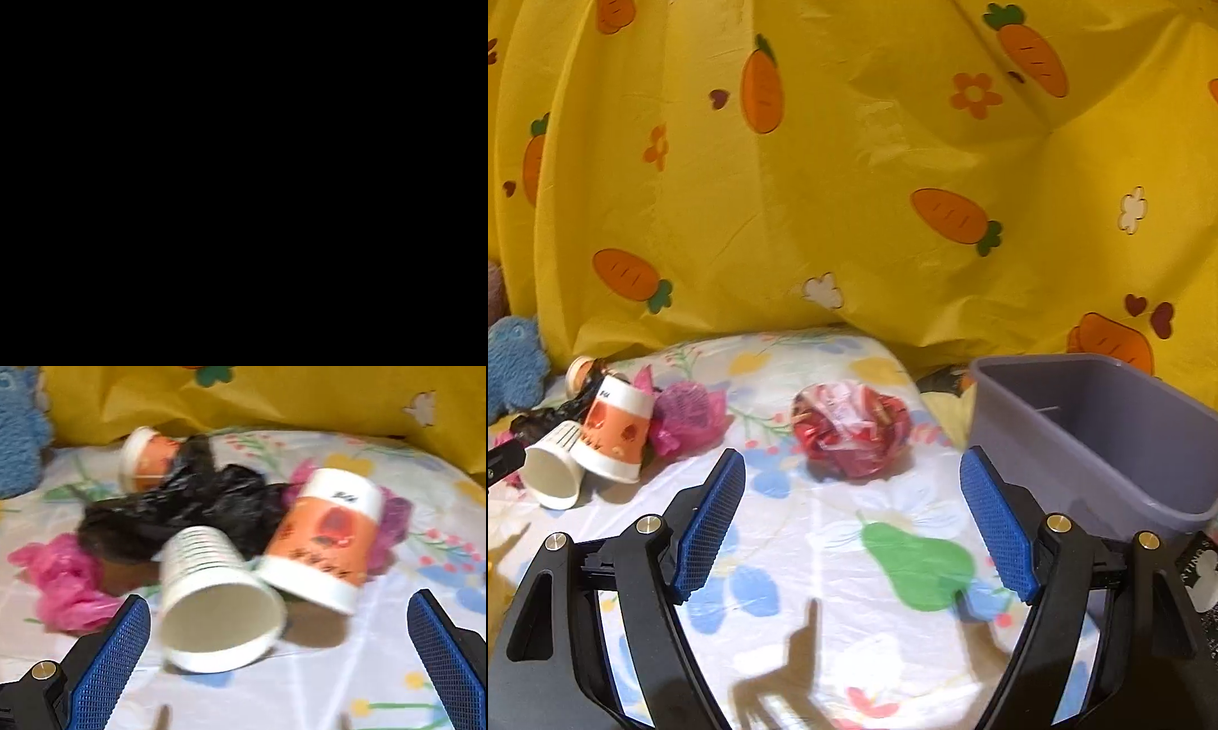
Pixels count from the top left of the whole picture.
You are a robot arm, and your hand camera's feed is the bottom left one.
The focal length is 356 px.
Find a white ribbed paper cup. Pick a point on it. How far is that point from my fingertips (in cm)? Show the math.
Where the fingertips would meet: at (277, 596), depth: about 13.1 cm
White ribbed paper cup: at (216, 601), depth: about 17.7 cm
Ahead = object depth - fingertip depth = 17.7 - 13.1 = 4.6 cm
Right of the fingertips: about -3.2 cm
Down from the fingertips: about 1.6 cm
Total distance = sqrt(ahead^2 + right^2 + down^2) = sqrt(4.6^2 + (-3.2)^2 + 1.6^2) = 5.8 cm
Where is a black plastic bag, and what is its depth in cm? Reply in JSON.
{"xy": [189, 505], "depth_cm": 27.6}
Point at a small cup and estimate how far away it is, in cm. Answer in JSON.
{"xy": [143, 455], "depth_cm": 31.3}
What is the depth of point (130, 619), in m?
0.096
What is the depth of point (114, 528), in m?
0.213
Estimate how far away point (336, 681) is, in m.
0.194
